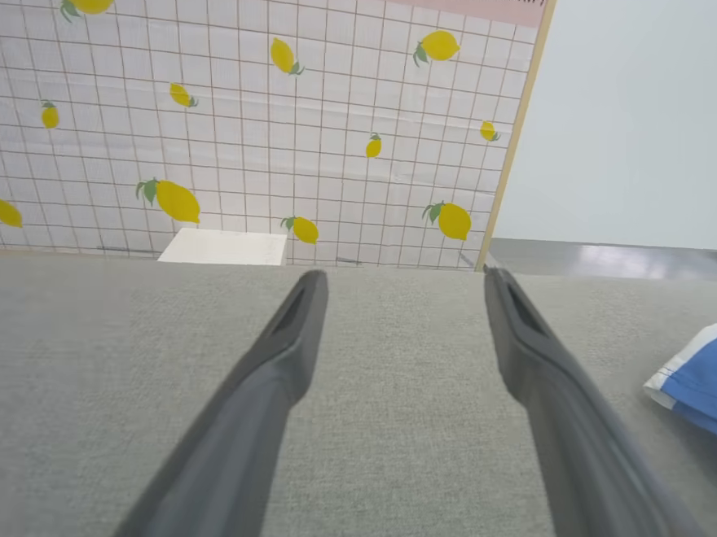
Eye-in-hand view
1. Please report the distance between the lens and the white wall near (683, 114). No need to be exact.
38 inches
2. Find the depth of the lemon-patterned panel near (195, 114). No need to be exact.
29 inches
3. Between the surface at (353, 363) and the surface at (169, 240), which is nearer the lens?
the surface at (353, 363)
